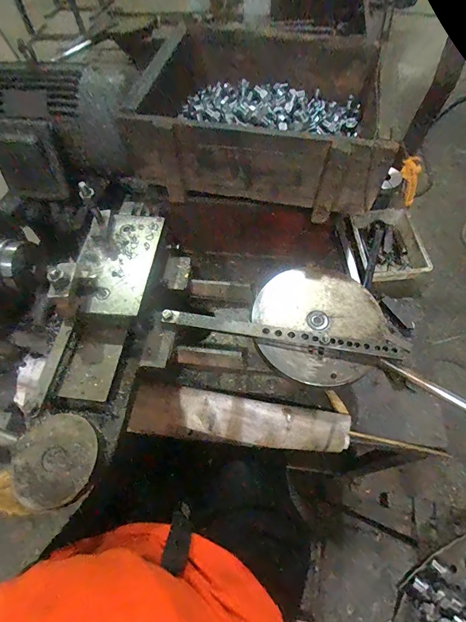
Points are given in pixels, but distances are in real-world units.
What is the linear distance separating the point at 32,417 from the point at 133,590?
0.733 ft

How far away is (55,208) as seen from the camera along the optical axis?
0.720 meters

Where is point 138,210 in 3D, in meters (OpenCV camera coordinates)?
(-0.161, -0.172, 0.573)

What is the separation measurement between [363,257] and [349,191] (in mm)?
195

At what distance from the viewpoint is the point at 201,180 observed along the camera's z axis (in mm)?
562

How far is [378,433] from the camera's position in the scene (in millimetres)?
554

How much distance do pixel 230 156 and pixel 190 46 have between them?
75.0 centimetres

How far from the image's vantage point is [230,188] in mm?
569

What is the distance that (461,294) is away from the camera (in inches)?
60.07

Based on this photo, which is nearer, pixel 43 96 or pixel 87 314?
pixel 87 314

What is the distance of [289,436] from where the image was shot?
54.0 centimetres

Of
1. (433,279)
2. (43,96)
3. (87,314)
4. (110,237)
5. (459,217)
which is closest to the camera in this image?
(87,314)

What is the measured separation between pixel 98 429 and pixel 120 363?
86mm

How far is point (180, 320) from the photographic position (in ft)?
1.615

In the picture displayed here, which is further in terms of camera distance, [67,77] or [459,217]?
[459,217]

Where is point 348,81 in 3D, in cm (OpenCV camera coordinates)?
(21.7, -43.1, 63.1)

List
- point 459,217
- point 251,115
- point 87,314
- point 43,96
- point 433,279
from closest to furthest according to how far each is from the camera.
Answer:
point 87,314
point 251,115
point 43,96
point 433,279
point 459,217

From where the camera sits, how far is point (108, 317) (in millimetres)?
459

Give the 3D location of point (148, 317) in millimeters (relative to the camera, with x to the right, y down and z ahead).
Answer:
(-121, 9, 483)

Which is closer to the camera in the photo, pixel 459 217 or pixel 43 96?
pixel 43 96

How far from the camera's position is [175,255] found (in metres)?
0.575

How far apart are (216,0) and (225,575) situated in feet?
4.475

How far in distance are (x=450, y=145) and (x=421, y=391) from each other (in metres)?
2.300
